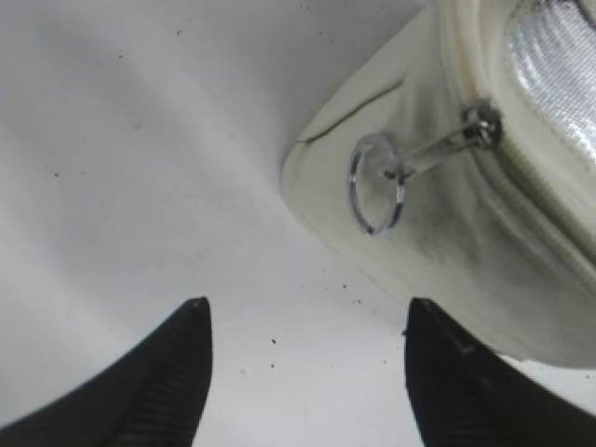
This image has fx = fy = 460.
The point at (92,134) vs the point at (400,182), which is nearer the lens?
The point at (400,182)
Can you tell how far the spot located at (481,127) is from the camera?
Around 11 centimetres
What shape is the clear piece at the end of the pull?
It is a round ring with an open middle.
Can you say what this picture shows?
It shows my two black gripper fingertips over a pale, speckled surface, with a cream-coloured fabric item that looks like a zipped pouch at the upper right.
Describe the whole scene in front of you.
A cream fabric item, which looks like a pouch, lies on a pale grey surface scattered with small dark specks. A clear pull with a ring on its end hangs from its edge, and there is a lighter textured strip near the top right corner. My two dark gripper fingers reach in from the bottom of the view, with nothing held between them.
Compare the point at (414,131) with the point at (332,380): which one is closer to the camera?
The point at (414,131)
